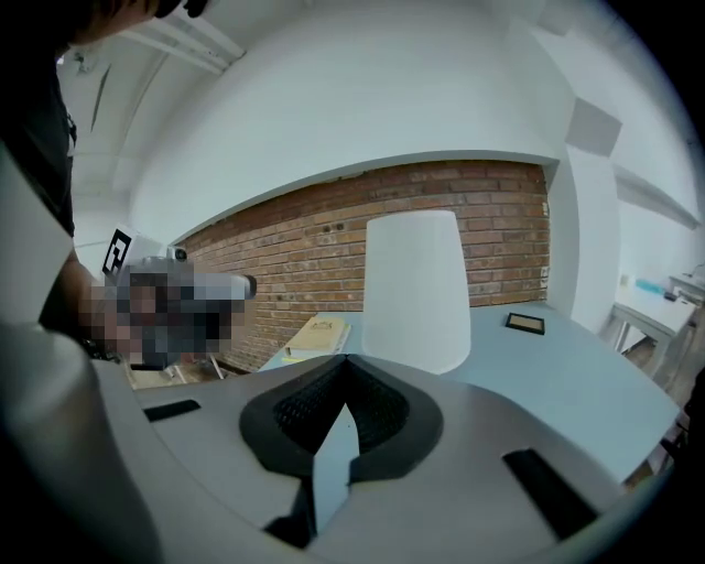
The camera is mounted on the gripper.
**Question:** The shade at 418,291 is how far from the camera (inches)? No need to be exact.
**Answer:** 6 in

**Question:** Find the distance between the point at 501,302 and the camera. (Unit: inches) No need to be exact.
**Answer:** 25 in

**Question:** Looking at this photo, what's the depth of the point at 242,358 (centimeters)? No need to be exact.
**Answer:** 130 cm

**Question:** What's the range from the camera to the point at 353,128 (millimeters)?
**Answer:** 545 mm

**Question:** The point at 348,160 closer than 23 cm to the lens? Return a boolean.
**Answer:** False

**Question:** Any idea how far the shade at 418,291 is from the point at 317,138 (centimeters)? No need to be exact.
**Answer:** 78 cm

